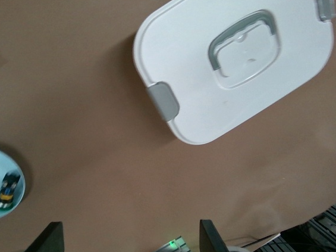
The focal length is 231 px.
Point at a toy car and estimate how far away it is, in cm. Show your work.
Pixel: (8, 190)
Edges: (1, 209), (14, 172)
Size in pixels = √((14 - 1)² + (209 - 172)²) = 39 px
Physical size ≈ 8.7 cm
Distance = focal length · physical size / size in pixels = 231 · 8.7 / 39 = 51.5 cm
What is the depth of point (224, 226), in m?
0.738
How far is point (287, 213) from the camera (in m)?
0.789
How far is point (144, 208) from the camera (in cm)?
63.5
